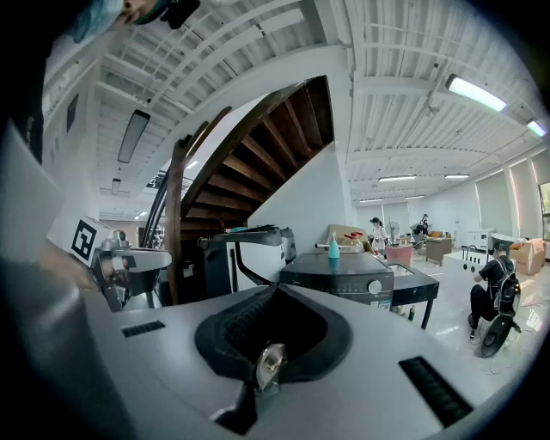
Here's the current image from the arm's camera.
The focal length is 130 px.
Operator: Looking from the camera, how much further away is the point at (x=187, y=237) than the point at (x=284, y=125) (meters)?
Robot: 0.42 metres
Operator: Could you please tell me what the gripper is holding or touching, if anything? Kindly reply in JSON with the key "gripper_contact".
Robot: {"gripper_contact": "a small, shiny metallic-looking object"}
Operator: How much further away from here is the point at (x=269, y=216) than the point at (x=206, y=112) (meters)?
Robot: 1.22 metres
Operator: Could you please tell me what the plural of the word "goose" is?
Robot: The plural of "goose" is "geese".
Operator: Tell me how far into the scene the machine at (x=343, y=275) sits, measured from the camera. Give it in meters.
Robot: 0.55 metres
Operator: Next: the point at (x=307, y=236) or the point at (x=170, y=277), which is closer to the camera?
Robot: The point at (x=170, y=277)
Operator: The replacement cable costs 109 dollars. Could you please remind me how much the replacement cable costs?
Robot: It costs 109 dollars.
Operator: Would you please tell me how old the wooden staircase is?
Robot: I'm sorry, but I can't tell the staircase's age from a photo.
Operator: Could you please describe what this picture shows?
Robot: This is a fisheye view of a bright, white-walled workspace with a dark wooden staircase, some grey equipment, and people in the background on the right.
